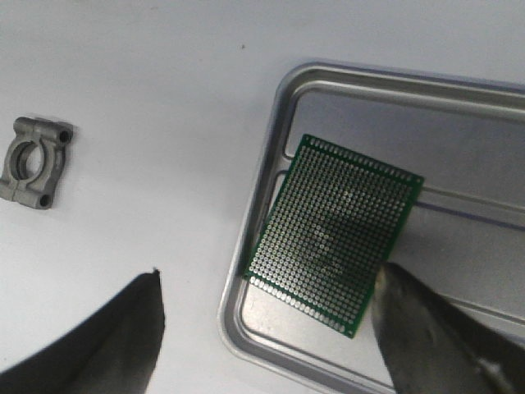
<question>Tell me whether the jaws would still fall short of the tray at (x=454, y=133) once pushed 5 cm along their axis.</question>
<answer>yes</answer>
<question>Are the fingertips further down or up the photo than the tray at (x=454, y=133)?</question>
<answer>down</answer>
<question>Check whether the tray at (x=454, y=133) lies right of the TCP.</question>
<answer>yes</answer>
